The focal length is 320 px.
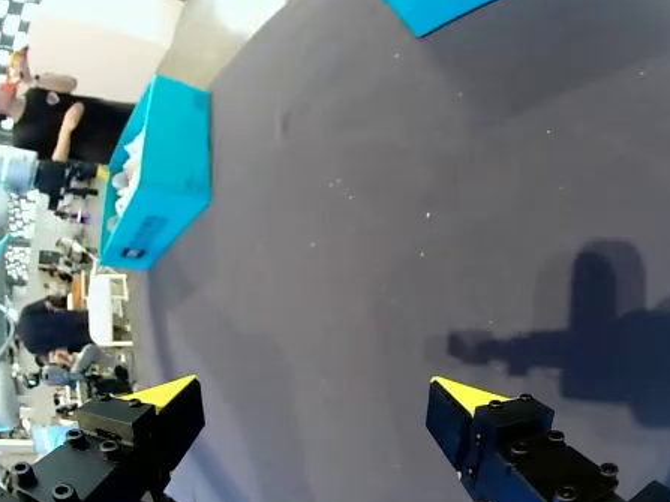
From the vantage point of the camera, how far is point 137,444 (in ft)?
0.181

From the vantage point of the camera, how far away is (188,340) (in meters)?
0.529

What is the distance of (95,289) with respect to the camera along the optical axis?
1.534 m

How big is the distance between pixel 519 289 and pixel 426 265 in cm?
8.4

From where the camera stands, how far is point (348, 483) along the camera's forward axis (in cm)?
27.7

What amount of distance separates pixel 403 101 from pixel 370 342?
0.244 m

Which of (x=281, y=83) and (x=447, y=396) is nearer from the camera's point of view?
(x=447, y=396)

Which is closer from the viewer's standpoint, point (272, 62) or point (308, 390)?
point (308, 390)

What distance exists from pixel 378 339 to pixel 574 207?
20.8 cm

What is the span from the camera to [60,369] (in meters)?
2.235

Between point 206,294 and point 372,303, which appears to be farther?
point 206,294

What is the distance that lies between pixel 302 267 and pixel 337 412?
16.7 cm

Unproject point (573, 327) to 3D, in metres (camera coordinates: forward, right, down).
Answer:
(0.179, 0.177, 0.053)

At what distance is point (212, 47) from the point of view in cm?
284.8

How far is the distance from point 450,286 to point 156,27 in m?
6.382

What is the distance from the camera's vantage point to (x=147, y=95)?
54.7 centimetres

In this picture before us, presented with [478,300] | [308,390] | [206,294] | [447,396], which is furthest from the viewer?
[206,294]

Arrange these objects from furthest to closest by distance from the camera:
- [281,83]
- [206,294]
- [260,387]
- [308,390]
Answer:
[206,294] > [281,83] > [260,387] > [308,390]

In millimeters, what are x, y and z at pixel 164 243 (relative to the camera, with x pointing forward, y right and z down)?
(611, -368, -20)

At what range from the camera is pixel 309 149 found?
0.374m

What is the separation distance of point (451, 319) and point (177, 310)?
1.735 feet

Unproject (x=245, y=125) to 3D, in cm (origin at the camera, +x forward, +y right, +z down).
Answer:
(48.2, -14.7, -21.2)

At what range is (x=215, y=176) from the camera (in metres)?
0.522
